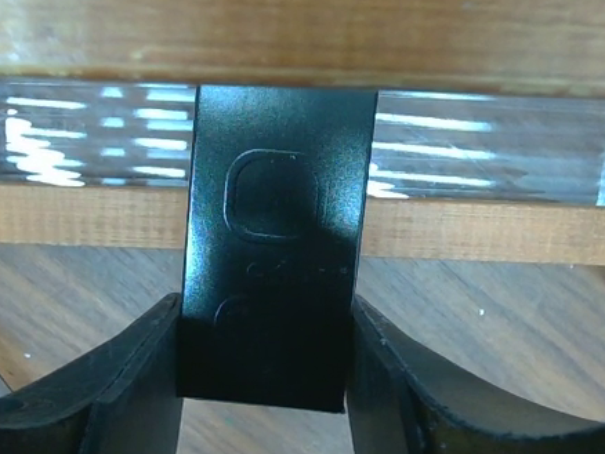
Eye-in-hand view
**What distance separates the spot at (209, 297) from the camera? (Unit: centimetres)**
about 12.1 cm

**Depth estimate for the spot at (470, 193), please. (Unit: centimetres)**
about 19.4 cm

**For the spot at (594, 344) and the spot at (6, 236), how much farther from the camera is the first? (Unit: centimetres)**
about 4.5 cm

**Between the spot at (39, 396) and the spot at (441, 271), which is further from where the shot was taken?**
the spot at (441, 271)

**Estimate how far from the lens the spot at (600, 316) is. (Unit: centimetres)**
about 21.3 cm

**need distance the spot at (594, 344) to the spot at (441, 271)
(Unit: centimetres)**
about 6.8 cm

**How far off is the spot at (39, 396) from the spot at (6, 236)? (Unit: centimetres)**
about 11.4 cm

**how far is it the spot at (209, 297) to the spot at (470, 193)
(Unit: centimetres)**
about 11.2 cm

